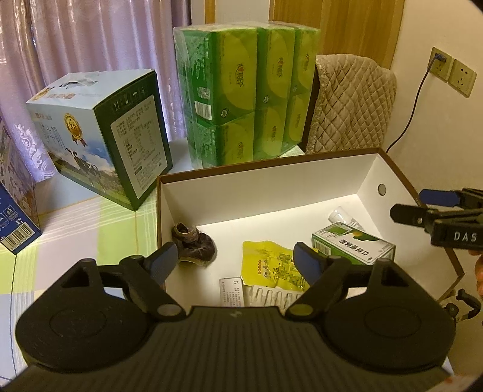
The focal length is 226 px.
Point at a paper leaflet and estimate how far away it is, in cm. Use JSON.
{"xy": [230, 289], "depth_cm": 24.6}
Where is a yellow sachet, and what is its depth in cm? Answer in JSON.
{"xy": [270, 266], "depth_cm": 28.8}
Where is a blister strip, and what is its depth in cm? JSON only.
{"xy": [272, 294], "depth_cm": 23.8}
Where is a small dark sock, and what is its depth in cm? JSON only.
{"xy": [195, 246], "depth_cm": 29.1}
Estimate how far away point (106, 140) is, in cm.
25.1
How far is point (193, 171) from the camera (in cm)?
26.4
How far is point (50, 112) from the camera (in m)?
0.254
